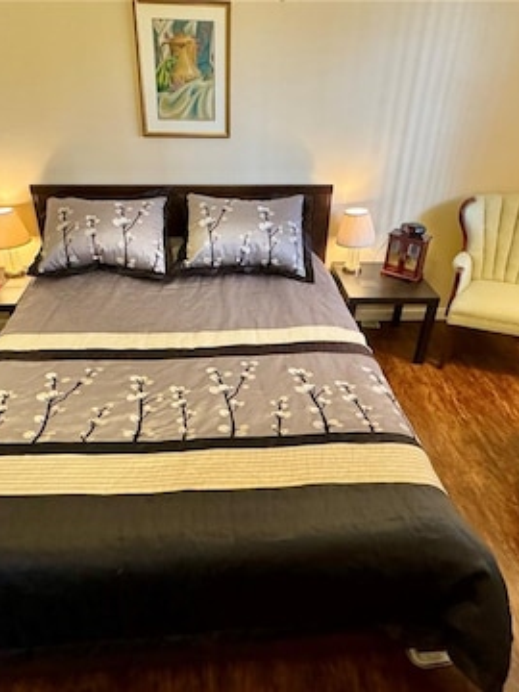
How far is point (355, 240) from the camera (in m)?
2.59
